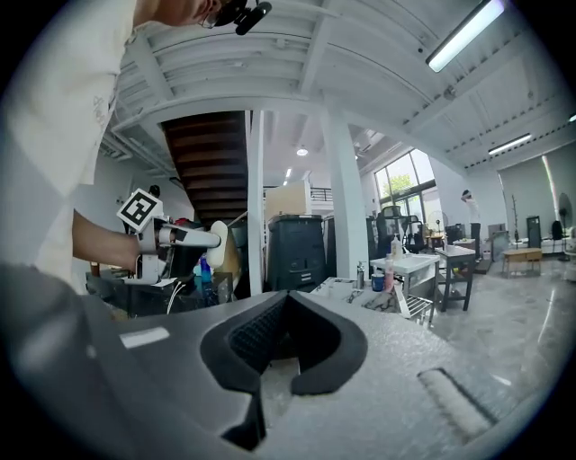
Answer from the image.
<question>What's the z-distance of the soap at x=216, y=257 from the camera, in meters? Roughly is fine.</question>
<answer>0.23</answer>
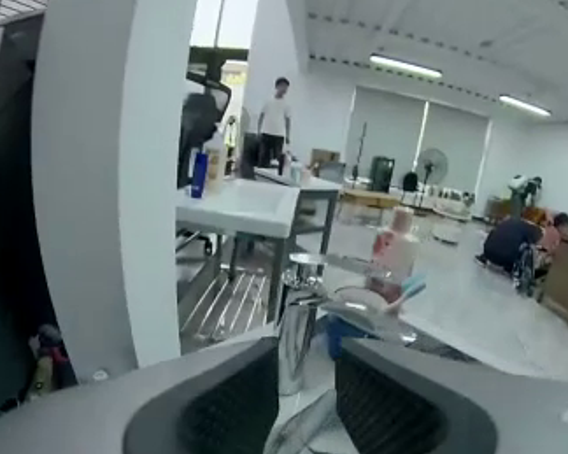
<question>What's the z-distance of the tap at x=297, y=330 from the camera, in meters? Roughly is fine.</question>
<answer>0.27</answer>
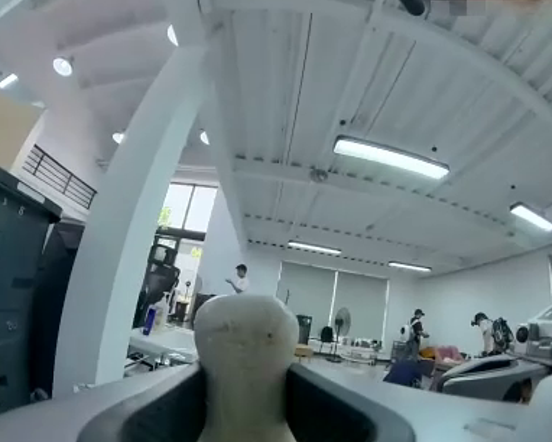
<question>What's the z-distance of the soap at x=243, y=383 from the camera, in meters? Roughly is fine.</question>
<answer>0.07</answer>
